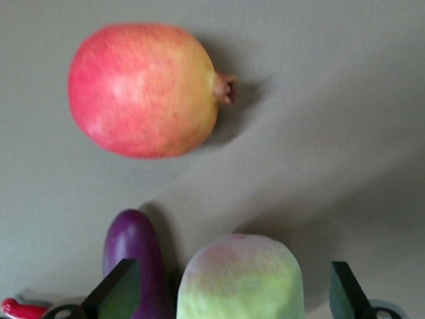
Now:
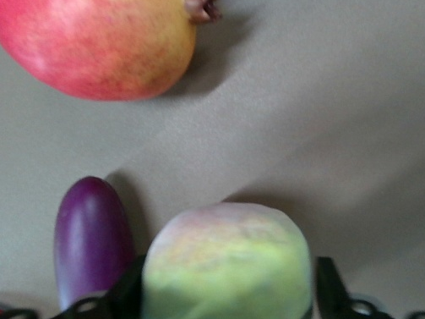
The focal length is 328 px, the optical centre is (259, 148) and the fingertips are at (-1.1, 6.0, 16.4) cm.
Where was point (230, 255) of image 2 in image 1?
[244, 284]
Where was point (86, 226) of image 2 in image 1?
[128, 249]
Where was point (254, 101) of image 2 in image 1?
[262, 151]
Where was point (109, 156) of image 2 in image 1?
[145, 191]
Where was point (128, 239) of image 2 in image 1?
[159, 259]
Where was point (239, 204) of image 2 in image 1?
[249, 237]
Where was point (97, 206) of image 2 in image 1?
[136, 233]
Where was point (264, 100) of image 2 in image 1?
[270, 151]
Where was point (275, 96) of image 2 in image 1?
[278, 148]
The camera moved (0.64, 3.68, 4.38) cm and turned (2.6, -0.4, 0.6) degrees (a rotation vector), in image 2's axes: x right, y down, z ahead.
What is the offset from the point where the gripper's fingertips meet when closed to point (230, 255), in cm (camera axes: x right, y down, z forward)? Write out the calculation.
Match in image 1: (244, 284)
Lens distortion: small
Without the rotation = (244, 284) rotated by (-2.6, 0.4, -0.6) degrees = (248, 302)
Shift in y = 302 - 255 = 47 px
Pixels from centre = 302 - 148 = 154 px
Depth = (focal length × move down - pixels from centre × move ahead) / shift = (328 × 3.68 - 154 × 4.38) / 47 = (1207.04 - 674.52) / 47 = 532.52 / 47 = 11.3 cm
Right of the camera = (x - centre x) × depth / focal length = (230 - 259) × 11.3 / 328 = -1.0 cm
Down from the camera = (y - centre y) × depth / focal length = (255 - 148) × 11.3 / 328 = 3.7 cm
Offset = (right, down, depth) - fingertips = (-1.0, 3.7, 11.3) - (-1.1, 6.0, 16.4) = (0.1, -2.3, -5.1) cm
Between the fingers? no
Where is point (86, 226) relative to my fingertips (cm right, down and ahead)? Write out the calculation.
Match in image 1: (128, 249)
Lens distortion: small
Without the rotation = (128, 249) rotated by (-2.6, 0.4, -0.6) degrees = (130, 267)
Shift in x = 130 - 86 = 44 px
Pixels from centre = 130 - 259 = -129 px
Depth = (focal length × move right - pixels from centre × move ahead) / shift = (328 × 0.64 - (-129) × 4.38) / 44 = (209.92 - (-565.02)) / 44 = 774.94 / 44 = 17.6 cm
Right of the camera = (x - centre x) × depth / focal length = (86 - 259) × 17.6 / 328 = -9.3 cm
Down from the camera = (y - centre y) × depth / focal length = (226 - 148) × 17.6 / 328 = 4.2 cm
Offset = (right, down, depth) - fingertips = (-9.3, 4.2, 17.6) - (-1.1, 6.0, 16.4) = (-8.2, -1.8, 1.2) cm
Between the fingers? no
